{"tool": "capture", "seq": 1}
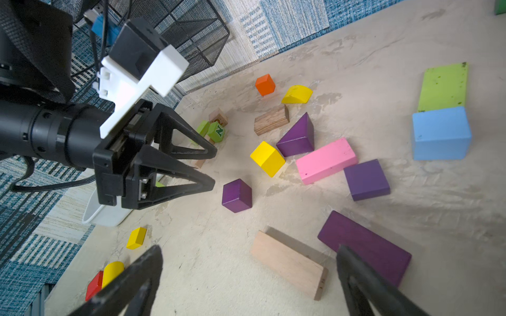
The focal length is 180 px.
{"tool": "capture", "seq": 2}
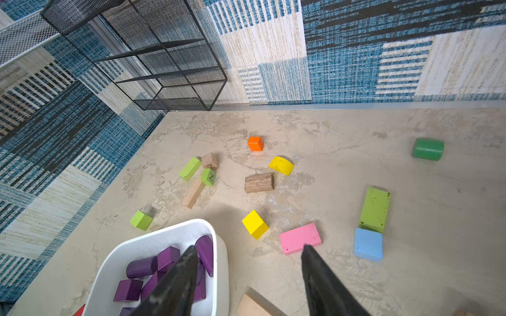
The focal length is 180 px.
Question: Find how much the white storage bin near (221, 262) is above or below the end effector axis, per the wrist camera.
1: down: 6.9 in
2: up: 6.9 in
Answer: 1

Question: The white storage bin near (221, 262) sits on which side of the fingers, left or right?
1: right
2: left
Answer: 2

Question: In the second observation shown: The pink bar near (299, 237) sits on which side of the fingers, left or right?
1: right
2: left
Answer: 1

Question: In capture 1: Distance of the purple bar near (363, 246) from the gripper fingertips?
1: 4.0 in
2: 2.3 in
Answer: 1

